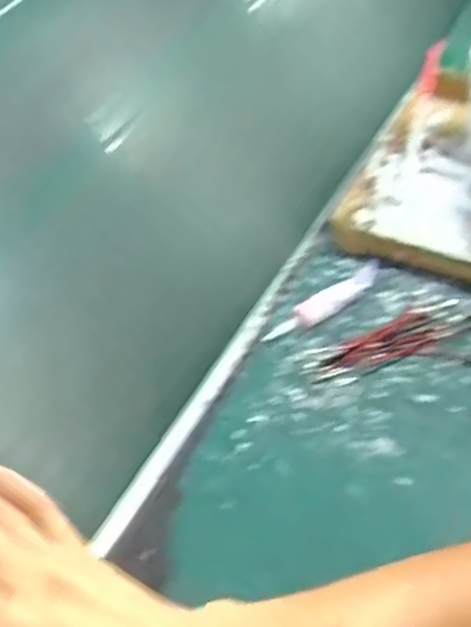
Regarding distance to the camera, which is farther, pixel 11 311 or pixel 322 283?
pixel 11 311

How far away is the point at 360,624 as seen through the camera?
0.285 m

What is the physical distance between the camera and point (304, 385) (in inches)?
23.97

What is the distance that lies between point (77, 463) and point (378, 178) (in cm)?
200.9

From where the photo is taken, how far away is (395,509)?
533mm

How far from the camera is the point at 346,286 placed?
674 millimetres

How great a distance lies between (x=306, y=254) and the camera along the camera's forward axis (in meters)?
0.727

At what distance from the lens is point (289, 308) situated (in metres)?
0.668

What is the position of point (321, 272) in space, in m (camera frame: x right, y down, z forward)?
(0.093, -0.045, 0.709)

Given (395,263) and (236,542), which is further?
(395,263)

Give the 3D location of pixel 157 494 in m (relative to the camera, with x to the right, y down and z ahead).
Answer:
(-0.066, 0.155, 0.553)

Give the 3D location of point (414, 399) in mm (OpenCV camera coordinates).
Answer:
(162, 78, 582)

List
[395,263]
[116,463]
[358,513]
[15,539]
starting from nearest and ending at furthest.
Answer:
[15,539]
[358,513]
[395,263]
[116,463]

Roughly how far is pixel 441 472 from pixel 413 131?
0.481 metres

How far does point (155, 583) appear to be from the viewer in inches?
21.20

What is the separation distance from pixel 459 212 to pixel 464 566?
460 millimetres

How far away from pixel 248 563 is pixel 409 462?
0.531 ft

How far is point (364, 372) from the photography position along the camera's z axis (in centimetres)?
61.0

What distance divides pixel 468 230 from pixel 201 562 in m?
0.439

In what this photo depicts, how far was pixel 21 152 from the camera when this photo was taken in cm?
208.8

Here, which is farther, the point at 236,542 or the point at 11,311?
the point at 11,311

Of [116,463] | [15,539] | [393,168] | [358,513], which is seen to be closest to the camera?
[15,539]

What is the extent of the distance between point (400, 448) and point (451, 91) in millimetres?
502
